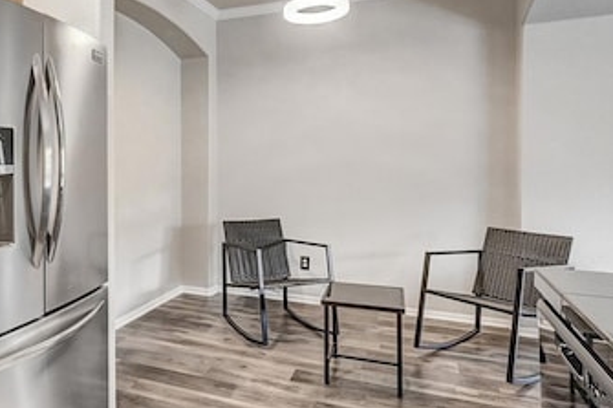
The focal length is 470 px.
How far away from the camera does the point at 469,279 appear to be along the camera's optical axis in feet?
13.7

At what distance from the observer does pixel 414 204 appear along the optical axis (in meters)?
4.23

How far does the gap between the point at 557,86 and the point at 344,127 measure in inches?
60.1

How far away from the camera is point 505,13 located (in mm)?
3980

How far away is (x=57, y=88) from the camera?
150 cm

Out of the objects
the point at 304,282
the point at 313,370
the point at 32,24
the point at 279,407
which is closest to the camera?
the point at 32,24

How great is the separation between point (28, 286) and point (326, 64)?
340cm

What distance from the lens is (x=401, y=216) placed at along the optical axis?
426 cm

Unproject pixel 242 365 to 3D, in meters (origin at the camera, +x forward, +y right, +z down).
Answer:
(3.02, -0.43, 1.01)

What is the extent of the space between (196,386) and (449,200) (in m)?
2.55

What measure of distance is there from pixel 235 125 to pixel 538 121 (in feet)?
7.97

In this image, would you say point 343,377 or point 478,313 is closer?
point 343,377

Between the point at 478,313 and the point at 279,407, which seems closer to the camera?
the point at 279,407

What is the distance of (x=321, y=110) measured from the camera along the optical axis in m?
4.30

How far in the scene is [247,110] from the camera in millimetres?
4426

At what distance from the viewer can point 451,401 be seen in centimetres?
284

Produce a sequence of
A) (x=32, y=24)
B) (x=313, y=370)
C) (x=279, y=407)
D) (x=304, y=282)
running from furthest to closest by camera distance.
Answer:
(x=304, y=282)
(x=313, y=370)
(x=279, y=407)
(x=32, y=24)

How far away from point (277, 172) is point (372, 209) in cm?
90

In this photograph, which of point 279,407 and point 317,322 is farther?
point 317,322

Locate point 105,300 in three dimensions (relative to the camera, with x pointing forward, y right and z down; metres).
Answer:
(1.94, -0.89, 0.43)

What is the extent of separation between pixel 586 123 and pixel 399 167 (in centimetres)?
128

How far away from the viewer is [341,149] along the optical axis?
4.31m

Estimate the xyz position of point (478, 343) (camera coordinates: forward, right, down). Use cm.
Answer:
(378, 115, 96)
